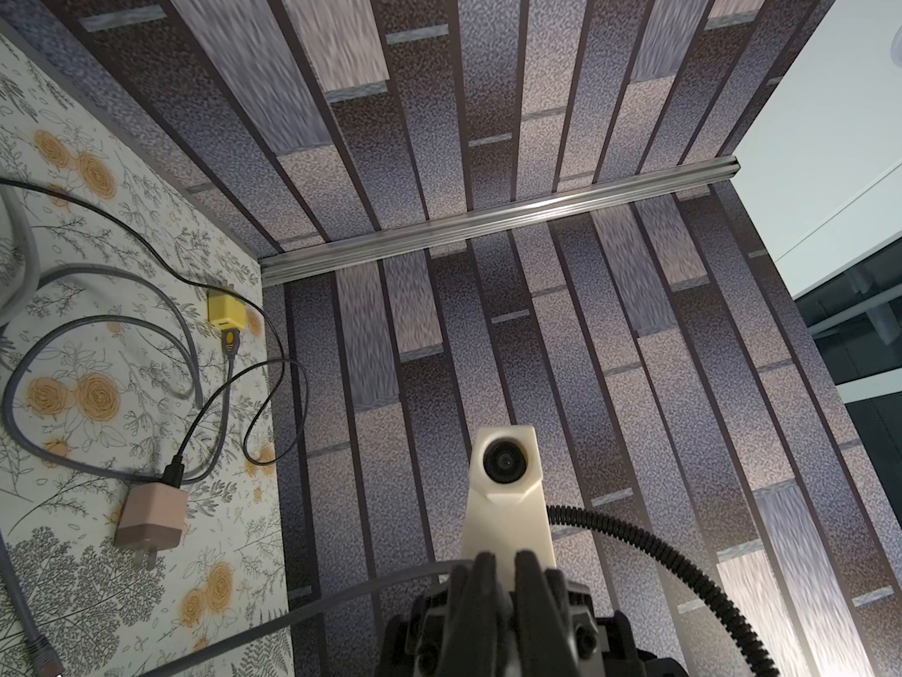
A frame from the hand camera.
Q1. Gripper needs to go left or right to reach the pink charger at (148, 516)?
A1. left

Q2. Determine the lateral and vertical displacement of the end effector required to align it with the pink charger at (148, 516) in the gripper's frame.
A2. left by 28.7 centimetres, down by 17.8 centimetres

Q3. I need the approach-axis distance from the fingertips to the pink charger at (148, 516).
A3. about 17.0 centimetres

